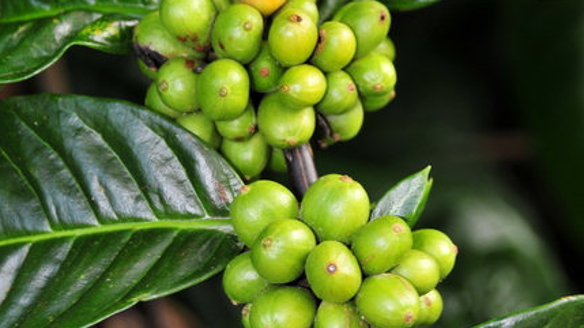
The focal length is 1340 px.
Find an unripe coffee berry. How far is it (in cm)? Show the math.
Location: (282, 251)
Edges: (263, 275), (302, 223)
Apparent span = √((302 − 263)² + (275 − 223)²) = 65 px
Physical span ≈ 1.3 cm
Depth = focal length × physical span / apparent span = 1340 × 1.3 / 65 = 26.8 cm
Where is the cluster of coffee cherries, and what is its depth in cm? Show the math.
Location: (266, 61)
Edges: (138, 56), (394, 70)
Apparent span = √((394 − 138)² + (70 − 56)²) = 256 px
Physical span ≈ 5.6 cm
Depth = focal length × physical span / apparent span = 1340 × 5.6 / 256 = 29.3 cm
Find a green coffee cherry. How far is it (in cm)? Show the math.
Location: (260, 208)
Edges: (233, 226), (290, 191)
Apparent span = √((290 − 233)² + (226 − 191)²) = 67 px
Physical span ≈ 1.4 cm
Depth = focal length × physical span / apparent span = 1340 × 1.4 / 67 = 28.0 cm
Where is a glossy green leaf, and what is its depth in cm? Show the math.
Location: (406, 198)
Edges: (372, 218), (432, 180)
Apparent span = √((432 − 372)² + (218 − 180)²) = 71 px
Physical span ≈ 1.5 cm
Depth = focal length × physical span / apparent span = 1340 × 1.5 / 71 = 28.3 cm
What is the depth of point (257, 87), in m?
0.296
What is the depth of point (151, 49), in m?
0.301
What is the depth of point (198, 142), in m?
0.299
